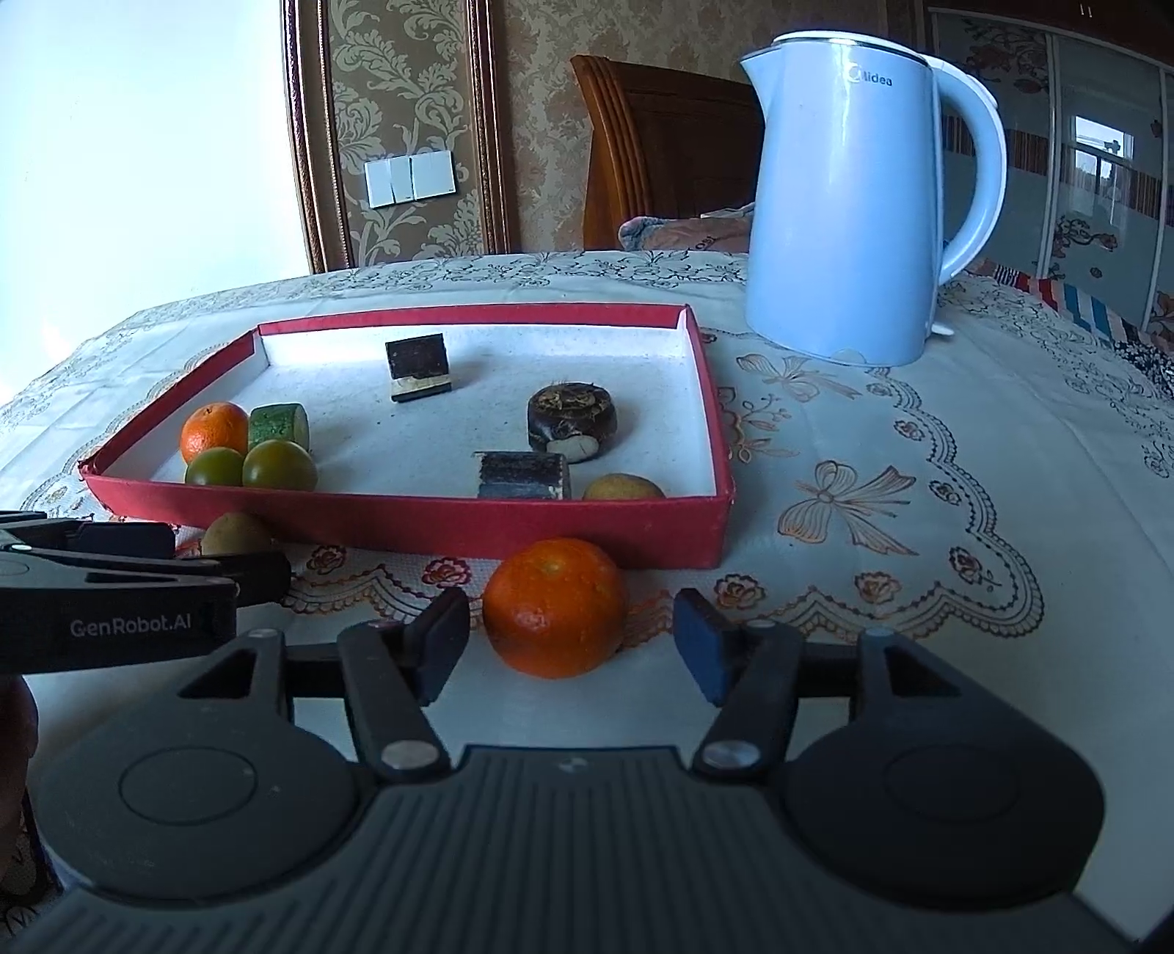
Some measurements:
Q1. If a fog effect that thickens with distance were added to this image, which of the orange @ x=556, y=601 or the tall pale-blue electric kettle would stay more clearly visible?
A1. The orange

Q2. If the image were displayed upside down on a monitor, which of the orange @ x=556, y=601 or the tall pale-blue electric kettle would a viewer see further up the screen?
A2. The orange

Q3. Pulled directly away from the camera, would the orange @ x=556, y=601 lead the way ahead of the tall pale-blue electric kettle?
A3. No

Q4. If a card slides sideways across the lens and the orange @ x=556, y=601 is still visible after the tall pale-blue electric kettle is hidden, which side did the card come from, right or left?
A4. Right

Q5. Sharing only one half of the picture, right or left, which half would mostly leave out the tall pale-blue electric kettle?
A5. Left

